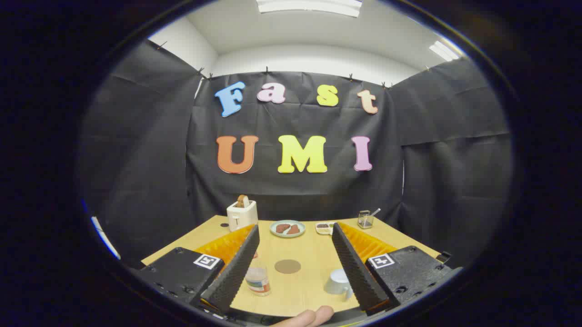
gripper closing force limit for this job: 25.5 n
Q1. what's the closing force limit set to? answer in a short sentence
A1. the closing force limit is 25.5 n.

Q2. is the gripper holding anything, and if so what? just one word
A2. nothing

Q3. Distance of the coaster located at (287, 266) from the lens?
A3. 0.431m

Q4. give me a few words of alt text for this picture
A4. fisheye view of a gripper over a tabletop

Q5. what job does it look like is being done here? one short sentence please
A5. it looks like a gripper is being used to handle breakfast-type items on a table.

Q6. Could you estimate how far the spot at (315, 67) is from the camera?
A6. 1.117m

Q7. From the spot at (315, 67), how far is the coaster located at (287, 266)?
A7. 1.706m

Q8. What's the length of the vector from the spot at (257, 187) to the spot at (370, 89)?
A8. 1.446m

